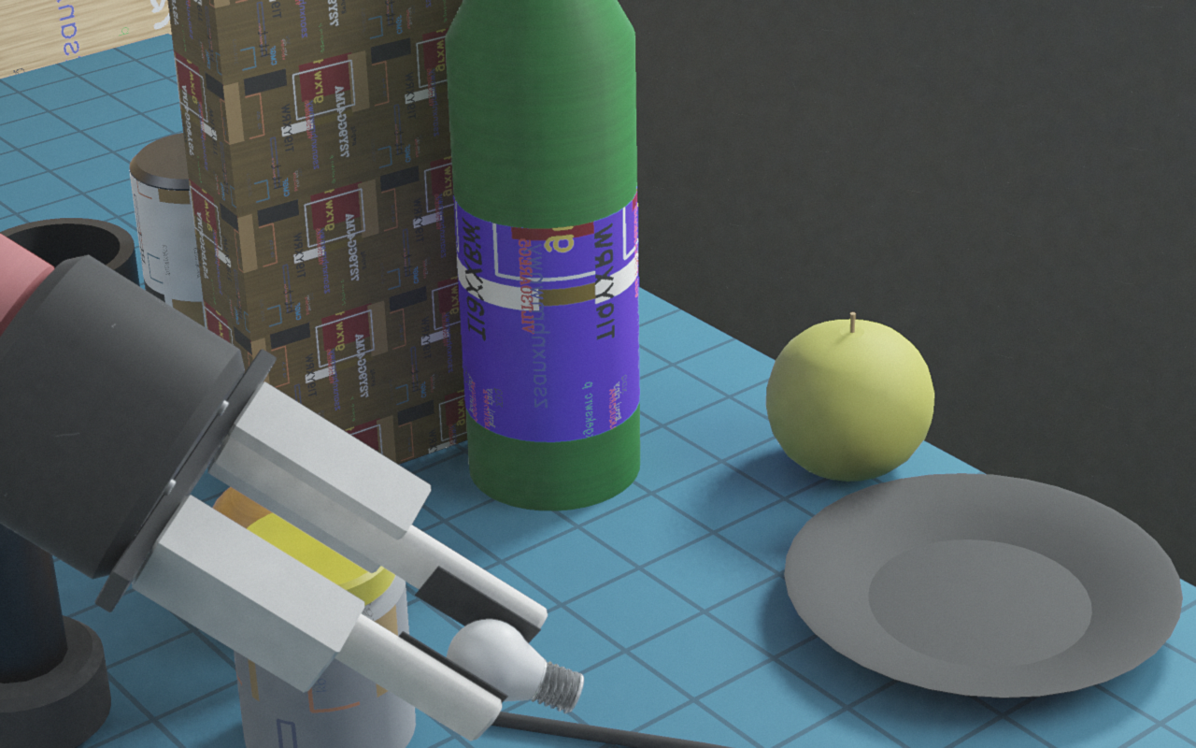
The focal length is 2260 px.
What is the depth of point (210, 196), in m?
1.067
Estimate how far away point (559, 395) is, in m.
1.088
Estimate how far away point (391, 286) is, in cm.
111.3
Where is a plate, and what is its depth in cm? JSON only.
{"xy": [983, 584], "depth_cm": 105.0}
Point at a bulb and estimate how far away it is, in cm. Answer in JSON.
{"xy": [514, 666], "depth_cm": 69.8}
